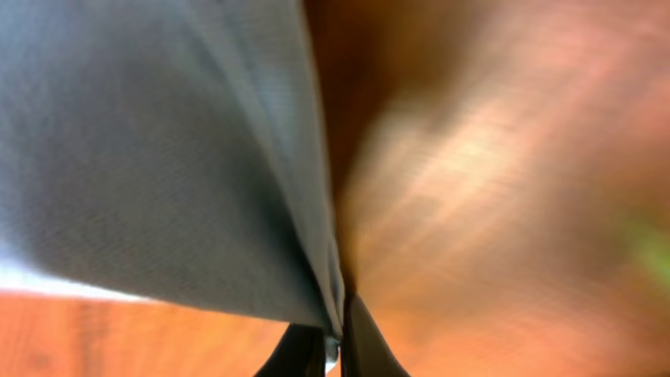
what is distance of the surface at (164, 316) to the camera

10.6 centimetres

For this image, determine the depth of the surface at (322, 233).

7.7 centimetres

What's the distance to the surface at (135, 175) from the camera position?

6.9 centimetres

Which one is more in the foreground, the surface at (48, 170) or the surface at (616, 319)?

the surface at (48, 170)

